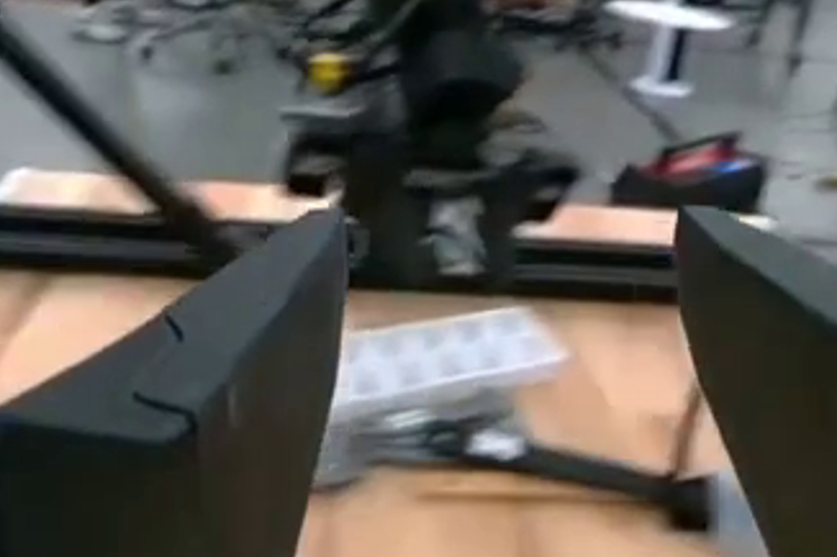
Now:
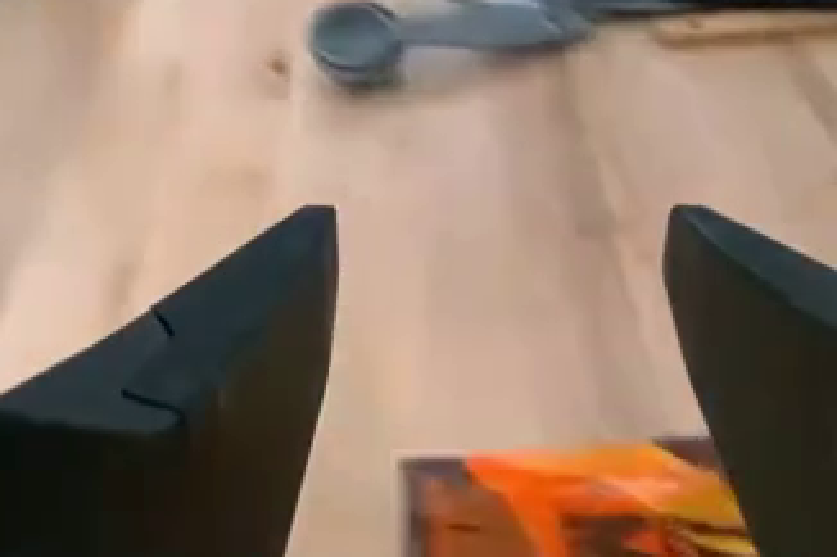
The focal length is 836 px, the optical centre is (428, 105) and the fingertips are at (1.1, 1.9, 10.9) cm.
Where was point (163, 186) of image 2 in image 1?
out of view
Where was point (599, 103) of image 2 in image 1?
[355, 552]
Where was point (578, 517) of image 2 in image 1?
out of view
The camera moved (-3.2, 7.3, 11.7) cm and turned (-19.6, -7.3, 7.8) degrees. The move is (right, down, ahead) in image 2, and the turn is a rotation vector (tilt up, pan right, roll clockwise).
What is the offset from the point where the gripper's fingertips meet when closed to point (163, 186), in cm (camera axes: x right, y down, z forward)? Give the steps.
Match in image 1: out of view, so can't triangulate
Depth by eye ≈ 32.8 cm
Right of the camera = (x - centre x) × depth / focal length = (163 - 428) × 32.8 / 836 = -10.4 cm
Down from the camera = (y - centre y) × depth / focal length = (186 - 105) × 32.8 / 836 = 3.2 cm
Offset = (right, down, depth) - fingertips = (-10.4, 3.2, 32.8) - (1.1, 1.9, 10.9) = (-11.5, 1.3, 21.9) cm
Between the fingers? no
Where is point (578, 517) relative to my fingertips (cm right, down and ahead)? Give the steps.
Match in image 1: out of view, so can't triangulate
Depth by eye ≈ 19.7 cm
Right of the camera = (x - centre x) × depth / focal length = (578 - 428) × 19.7 / 836 = 3.5 cm
Down from the camera = (y - centre y) × depth / focal length = (517 - 105) × 19.7 / 836 = 9.7 cm
Offset = (right, down, depth) - fingertips = (3.5, 9.7, 19.7) - (1.1, 1.9, 10.9) = (2.4, 7.8, 8.8) cm
Between the fingers? no
